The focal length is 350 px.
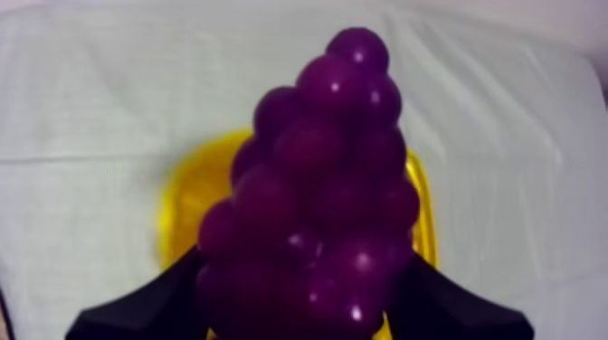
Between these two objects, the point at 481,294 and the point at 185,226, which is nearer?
the point at 185,226

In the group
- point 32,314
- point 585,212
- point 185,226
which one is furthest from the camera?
point 585,212

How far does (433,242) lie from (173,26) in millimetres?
321

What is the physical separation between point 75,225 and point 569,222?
0.585 metres

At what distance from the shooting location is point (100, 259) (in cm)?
26.8

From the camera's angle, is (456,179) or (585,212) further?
(585,212)

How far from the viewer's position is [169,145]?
30.2cm

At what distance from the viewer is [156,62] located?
31.5 centimetres

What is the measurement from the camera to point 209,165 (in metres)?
0.208

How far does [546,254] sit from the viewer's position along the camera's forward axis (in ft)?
1.208

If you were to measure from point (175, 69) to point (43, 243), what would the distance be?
21.7 cm

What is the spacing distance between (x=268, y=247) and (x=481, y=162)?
1.145 feet

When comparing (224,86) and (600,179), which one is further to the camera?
(600,179)

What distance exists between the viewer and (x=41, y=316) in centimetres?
24.0

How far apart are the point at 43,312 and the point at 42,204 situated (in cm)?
10.5

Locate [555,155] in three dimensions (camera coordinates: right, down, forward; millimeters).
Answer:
(336, -22, 404)

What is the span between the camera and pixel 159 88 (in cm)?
31.1

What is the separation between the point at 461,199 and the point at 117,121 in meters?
0.360

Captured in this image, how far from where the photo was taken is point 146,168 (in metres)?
0.294

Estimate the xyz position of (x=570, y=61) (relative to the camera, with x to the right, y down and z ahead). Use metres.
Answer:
(0.435, -0.186, 0.460)

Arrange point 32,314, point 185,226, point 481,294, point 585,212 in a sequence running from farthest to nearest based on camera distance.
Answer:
point 585,212
point 481,294
point 32,314
point 185,226

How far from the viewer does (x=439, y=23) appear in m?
0.400

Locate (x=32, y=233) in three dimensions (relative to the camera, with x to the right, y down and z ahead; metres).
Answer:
(-0.272, 0.060, 0.255)
